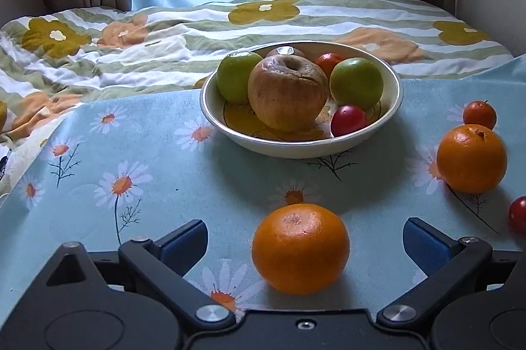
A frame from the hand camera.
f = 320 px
> Can I get the width of the bigger orange at (300,244)? Roughly is fine. Write numbers in words.
fifty-seven millimetres
> From where the camera stands, is the blue daisy cloth or the bigger orange at (300,244) closer?
the bigger orange
